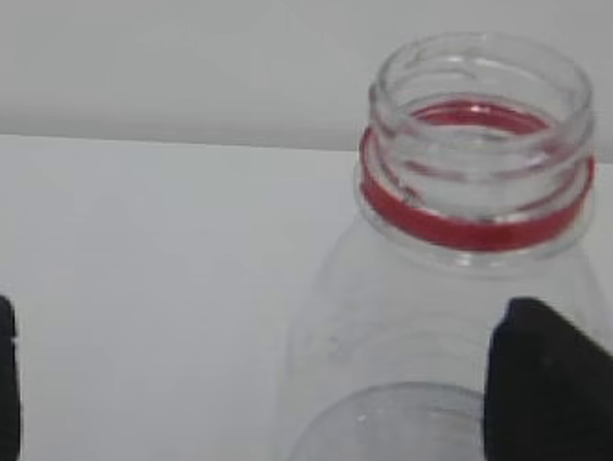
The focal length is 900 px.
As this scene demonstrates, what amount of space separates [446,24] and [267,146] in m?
0.118

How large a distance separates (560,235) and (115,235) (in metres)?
0.318

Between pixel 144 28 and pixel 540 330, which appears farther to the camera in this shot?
pixel 144 28

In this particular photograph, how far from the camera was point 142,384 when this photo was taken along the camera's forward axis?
1.149 ft

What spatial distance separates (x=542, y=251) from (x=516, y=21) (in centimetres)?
33.2

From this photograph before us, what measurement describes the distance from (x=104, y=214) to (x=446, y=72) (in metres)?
0.315

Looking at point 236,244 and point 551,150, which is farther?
point 236,244

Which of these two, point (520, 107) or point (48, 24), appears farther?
point (48, 24)

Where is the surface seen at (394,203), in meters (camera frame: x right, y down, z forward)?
(0.011, -0.004, 0.118)

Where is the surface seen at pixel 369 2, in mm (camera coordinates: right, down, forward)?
(30, -108, 425)

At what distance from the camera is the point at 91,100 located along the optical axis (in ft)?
1.569

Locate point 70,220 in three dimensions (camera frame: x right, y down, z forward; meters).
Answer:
(-0.110, -0.005, 0.419)

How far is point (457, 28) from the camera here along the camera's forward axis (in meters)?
0.432

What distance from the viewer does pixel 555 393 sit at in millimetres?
100

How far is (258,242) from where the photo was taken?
0.408 metres

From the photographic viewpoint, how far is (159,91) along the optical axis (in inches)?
18.54

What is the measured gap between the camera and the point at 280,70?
0.456m

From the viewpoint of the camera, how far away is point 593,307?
37.6 centimetres

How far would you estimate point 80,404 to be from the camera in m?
0.344

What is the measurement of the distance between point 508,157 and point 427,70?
2.2 cm

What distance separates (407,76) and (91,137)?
0.392m
